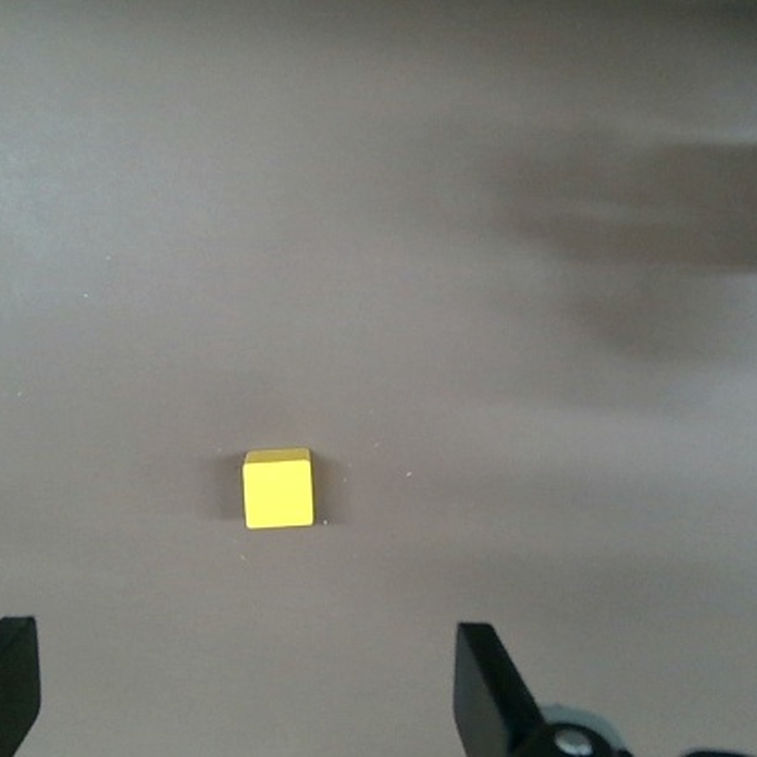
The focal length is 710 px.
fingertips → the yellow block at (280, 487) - 359 millimetres
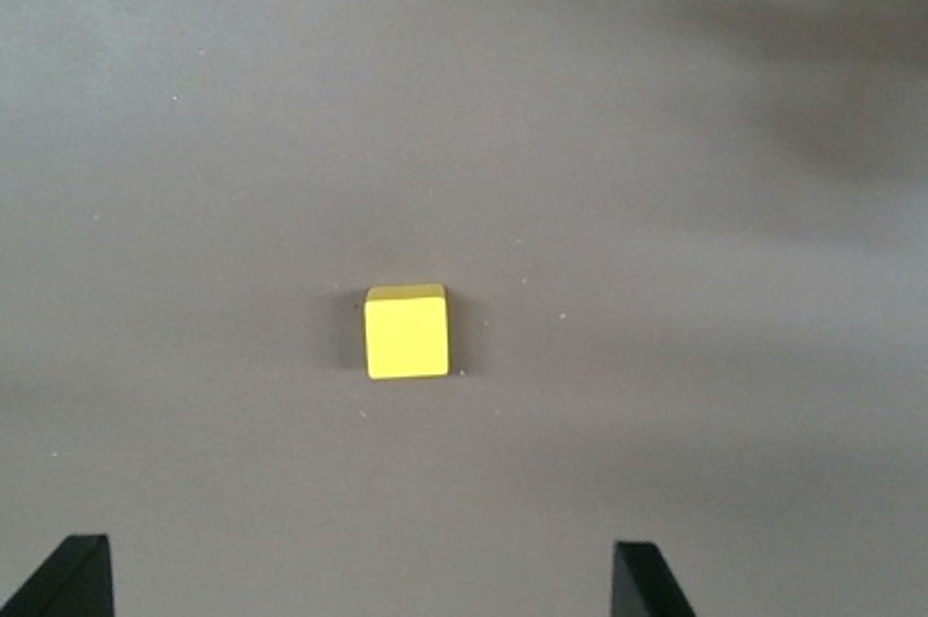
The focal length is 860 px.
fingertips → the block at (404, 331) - 360 millimetres
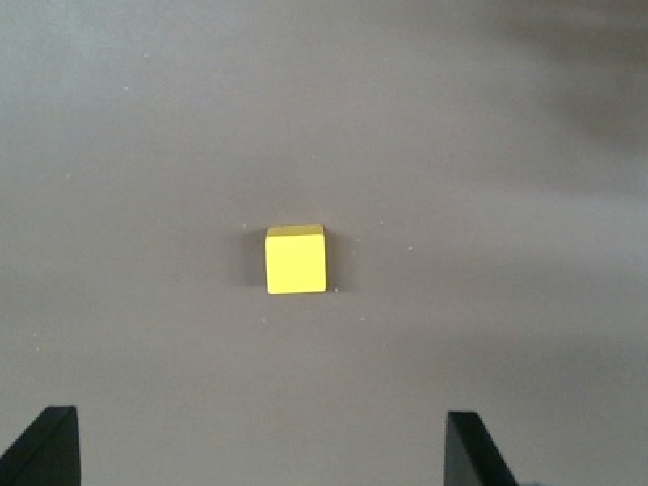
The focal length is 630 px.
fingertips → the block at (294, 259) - 360 millimetres
